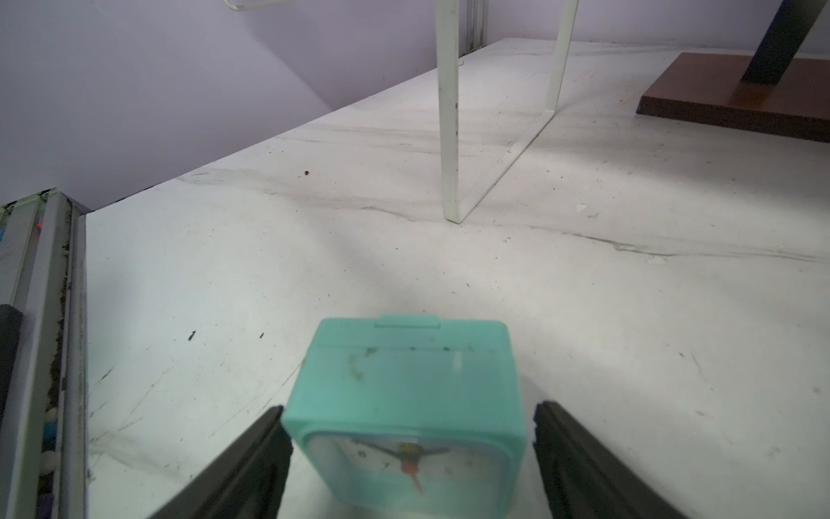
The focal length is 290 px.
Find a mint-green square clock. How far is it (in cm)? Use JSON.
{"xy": [404, 382], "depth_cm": 7.4}
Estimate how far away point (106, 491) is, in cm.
12.1
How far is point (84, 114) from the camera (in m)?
0.317
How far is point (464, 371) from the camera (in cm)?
7.4
